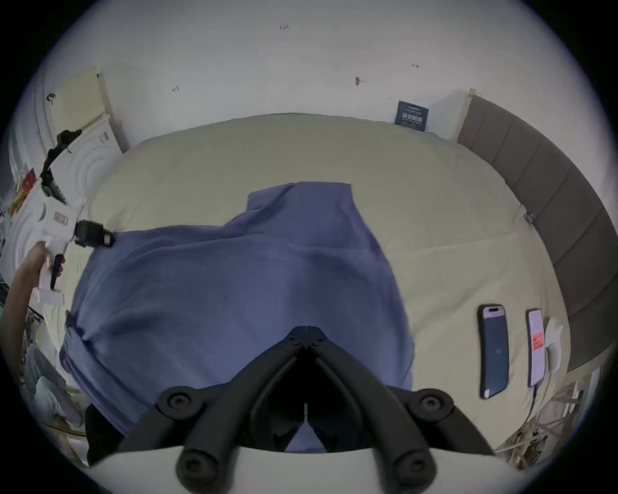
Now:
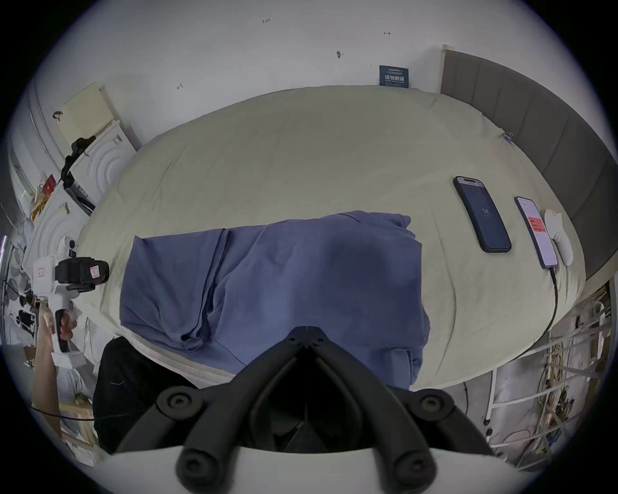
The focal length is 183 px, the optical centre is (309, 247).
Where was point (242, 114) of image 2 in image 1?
[235, 142]
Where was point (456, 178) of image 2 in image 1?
[481, 310]
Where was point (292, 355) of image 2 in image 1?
on the gripper
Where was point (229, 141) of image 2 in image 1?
[211, 191]
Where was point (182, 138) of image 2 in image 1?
[165, 158]
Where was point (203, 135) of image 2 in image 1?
[185, 164]
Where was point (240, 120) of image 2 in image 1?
[231, 152]
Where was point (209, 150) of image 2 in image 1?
[186, 198]
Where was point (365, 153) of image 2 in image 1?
[391, 267]
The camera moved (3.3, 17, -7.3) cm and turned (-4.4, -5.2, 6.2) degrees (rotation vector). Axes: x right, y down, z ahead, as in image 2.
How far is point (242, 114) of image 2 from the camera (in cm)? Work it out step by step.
In image 1: (235, 142)
Lens distortion: too large to triangulate
Depth by eye ≈ 56.6 cm
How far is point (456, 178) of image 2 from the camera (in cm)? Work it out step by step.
In image 1: (481, 310)
Lens distortion: too large to triangulate
Depth by eye ≈ 24.1 cm
